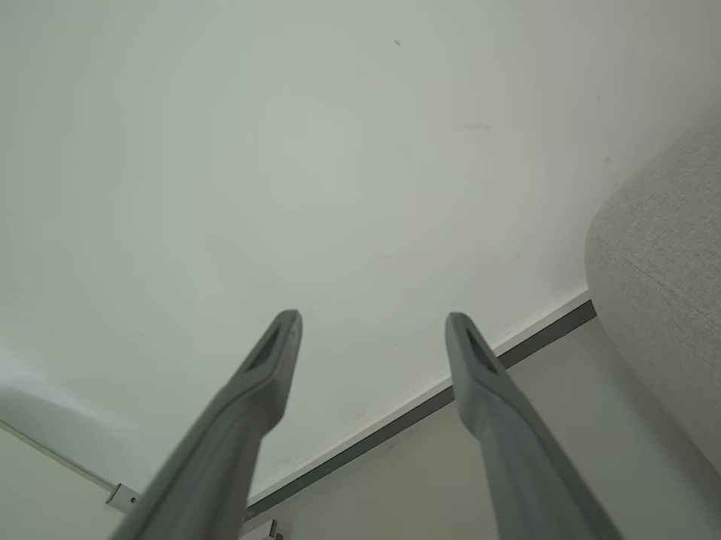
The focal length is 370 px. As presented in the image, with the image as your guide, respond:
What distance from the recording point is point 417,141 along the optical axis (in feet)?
1.902

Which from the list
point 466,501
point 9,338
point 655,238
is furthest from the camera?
point 9,338

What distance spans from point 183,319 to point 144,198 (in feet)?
0.798

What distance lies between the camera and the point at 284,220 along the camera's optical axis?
64.6cm

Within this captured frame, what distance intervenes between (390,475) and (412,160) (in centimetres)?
65.4

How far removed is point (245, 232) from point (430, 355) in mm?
437

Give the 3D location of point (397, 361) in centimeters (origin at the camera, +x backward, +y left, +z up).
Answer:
(-76.3, -7.6, -19.6)

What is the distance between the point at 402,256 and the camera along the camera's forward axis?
2.170 ft

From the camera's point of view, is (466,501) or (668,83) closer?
(668,83)

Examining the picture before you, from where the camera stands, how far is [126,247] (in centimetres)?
68.4

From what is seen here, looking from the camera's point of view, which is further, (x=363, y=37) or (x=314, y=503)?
(x=314, y=503)

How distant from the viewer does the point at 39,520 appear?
2.158 ft

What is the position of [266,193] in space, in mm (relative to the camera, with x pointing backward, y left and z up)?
(-629, 157, 126)

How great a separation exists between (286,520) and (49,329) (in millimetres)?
716

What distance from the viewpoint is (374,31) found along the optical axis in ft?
1.717

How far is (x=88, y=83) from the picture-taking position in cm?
56.9

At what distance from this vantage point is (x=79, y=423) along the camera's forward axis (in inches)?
35.34

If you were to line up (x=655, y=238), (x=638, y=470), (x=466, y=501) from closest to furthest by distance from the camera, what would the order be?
(x=655, y=238) → (x=638, y=470) → (x=466, y=501)

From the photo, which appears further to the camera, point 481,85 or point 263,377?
point 481,85

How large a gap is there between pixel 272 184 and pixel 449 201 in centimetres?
29.4

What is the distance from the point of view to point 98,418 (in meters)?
0.885

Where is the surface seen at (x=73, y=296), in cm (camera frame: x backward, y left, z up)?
(-73.4, 57.1, -5.3)

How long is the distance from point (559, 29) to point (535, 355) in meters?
0.560
